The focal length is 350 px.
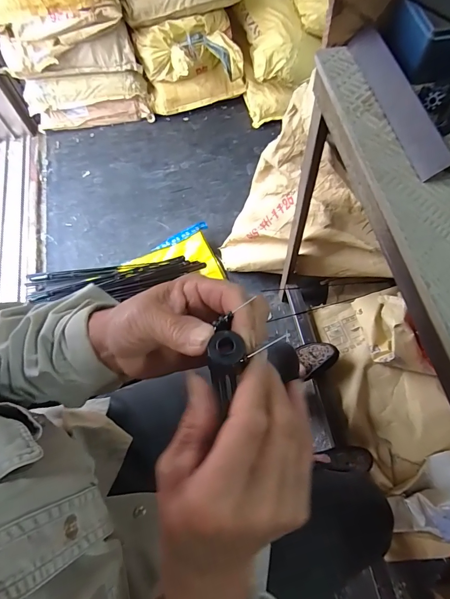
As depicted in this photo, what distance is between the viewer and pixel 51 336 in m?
0.265

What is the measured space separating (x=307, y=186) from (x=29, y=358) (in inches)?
23.15

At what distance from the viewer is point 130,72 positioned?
1439 mm

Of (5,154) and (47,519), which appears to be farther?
(5,154)

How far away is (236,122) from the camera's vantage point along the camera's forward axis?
1600 millimetres

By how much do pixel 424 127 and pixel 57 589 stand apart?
0.522 meters

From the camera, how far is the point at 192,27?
4.583ft

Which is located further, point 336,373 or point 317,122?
point 336,373

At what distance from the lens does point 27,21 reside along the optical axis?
1.271m

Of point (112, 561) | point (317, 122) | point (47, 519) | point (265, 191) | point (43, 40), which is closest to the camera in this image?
point (47, 519)

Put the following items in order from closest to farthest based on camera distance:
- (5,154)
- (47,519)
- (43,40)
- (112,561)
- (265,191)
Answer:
(47,519)
(112,561)
(265,191)
(43,40)
(5,154)

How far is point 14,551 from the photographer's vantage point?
17.6 cm

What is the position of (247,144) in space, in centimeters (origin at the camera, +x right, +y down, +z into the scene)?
(10.3, -66.1, 152.3)

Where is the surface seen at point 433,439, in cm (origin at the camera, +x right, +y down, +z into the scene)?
(57.0, 38.3, 92.2)

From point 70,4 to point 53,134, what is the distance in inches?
20.52

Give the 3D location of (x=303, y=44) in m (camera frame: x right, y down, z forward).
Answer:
(0.312, -0.993, 1.382)

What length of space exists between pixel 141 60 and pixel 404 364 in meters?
1.467

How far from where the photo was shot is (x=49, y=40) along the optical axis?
50.92 inches

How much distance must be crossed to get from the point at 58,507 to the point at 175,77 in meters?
1.649

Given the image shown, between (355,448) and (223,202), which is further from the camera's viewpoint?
(223,202)

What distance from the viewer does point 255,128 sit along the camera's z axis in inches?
61.85

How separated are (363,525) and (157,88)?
5.516 ft

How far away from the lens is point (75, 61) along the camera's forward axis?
1372mm
